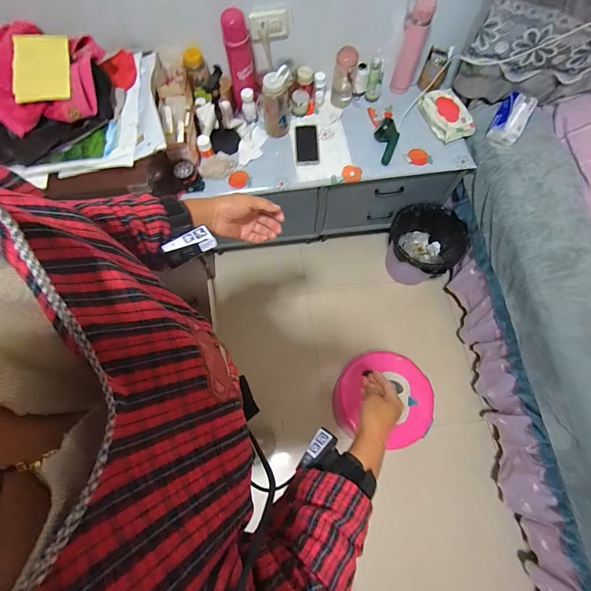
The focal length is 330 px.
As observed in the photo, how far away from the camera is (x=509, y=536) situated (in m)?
1.174

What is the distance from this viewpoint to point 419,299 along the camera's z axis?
4.794 ft

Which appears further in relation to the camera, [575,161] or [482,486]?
[482,486]

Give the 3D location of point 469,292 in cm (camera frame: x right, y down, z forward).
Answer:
(69.5, -1.0, 133.1)

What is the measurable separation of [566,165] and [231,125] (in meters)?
1.095

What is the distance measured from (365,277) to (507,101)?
78.1 centimetres

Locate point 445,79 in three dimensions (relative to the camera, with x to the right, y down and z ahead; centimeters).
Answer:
(51.1, -73.9, 114.3)

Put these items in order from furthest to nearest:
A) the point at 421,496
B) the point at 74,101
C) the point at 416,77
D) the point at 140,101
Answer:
the point at 421,496, the point at 416,77, the point at 140,101, the point at 74,101

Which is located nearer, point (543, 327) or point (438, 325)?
point (543, 327)

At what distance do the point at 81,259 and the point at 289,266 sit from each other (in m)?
1.320

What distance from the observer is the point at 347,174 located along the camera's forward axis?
110.1 centimetres

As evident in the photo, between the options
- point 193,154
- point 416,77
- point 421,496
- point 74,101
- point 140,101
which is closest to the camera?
point 74,101

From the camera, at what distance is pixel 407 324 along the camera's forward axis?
4.778 feet

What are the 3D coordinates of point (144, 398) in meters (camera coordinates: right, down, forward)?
(-0.102, 0.069, 0.215)

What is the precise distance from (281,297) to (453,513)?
1094 mm

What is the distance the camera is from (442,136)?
1.134 metres

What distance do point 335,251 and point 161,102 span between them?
90.1 centimetres

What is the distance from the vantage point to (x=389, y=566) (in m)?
1.264

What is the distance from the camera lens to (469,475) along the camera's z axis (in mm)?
1272

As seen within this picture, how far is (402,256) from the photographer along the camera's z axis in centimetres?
122.9

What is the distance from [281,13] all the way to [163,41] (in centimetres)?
44.6

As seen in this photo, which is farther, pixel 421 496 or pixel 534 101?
pixel 421 496

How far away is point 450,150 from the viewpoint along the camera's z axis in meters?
1.116
